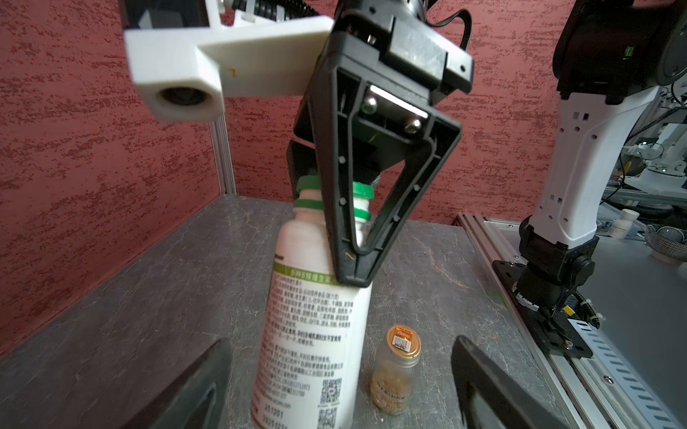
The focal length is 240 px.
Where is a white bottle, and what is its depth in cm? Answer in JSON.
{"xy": [316, 313], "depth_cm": 9.9}
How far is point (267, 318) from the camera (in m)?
0.110
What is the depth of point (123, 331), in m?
0.348
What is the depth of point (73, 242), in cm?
39.0
